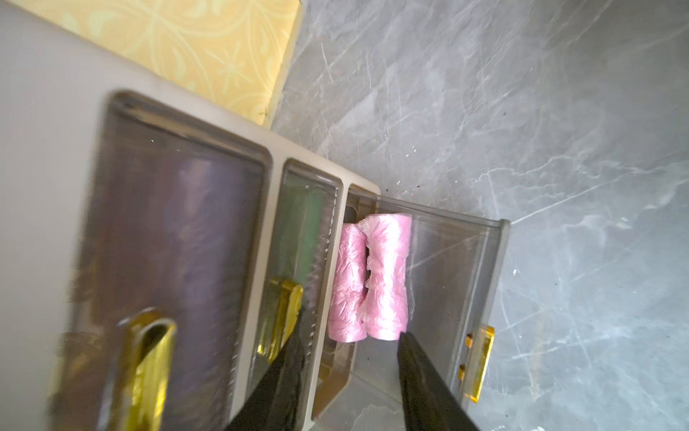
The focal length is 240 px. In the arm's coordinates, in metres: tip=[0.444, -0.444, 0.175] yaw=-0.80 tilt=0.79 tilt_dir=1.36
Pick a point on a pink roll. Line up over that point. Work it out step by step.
Pink roll: pixel (386, 229)
Where the gripper would land: (428, 288)
Offset right in the image ≈ -0.021 m
Offset up in the image ≈ 0.051 m
Image right, in the arm's axes = (cos(yaw), sin(yaw)) = (cos(-0.80), sin(-0.80)) = (0.697, -0.717)
Image up, in the arm's axes = (-sin(yaw), cos(yaw)) = (0.717, 0.697)
Move = offset right × image right + offset up × image up = -0.021 × (0.697, -0.717) + 0.051 × (0.717, 0.697) = (0.022, 0.051) m
Goal = tip + move = (0.444, -0.444) + (0.022, 0.051) = (0.466, -0.393) m
Length of the move = √(0.022² + 0.051²) = 0.056 m
Lined up to begin with (within 0.02 m)? 0.056 ≥ 0.02, so no
